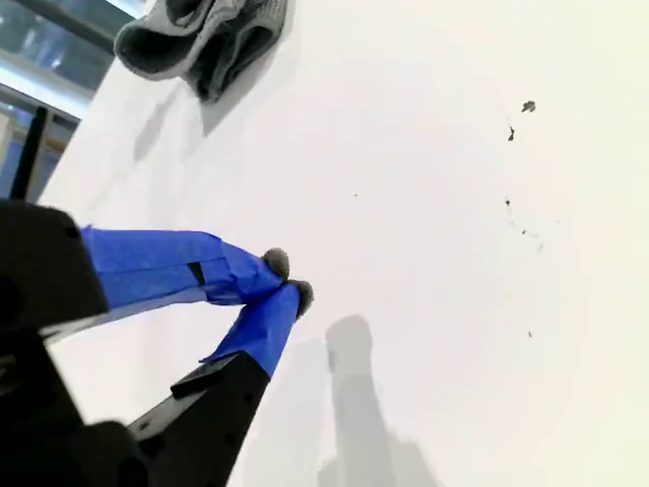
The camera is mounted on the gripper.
<question>What is the distance between the camera and the spot at (531,163)?</question>
<answer>12.2 cm</answer>
<question>Which is at less depth: the towel near (204,35) or the spot at (581,156)?</question>
<answer>The spot at (581,156)</answer>
<question>Depth reading at the spot at (604,335)?</question>
<answer>9.8 cm</answer>
<question>how far apart the towel near (204,35) and the spot at (308,16)</question>
<answer>6.9 cm</answer>
<question>depth check: the spot at (341,305) beyond the spot at (308,16)? Return a boolean.</question>
<answer>False</answer>
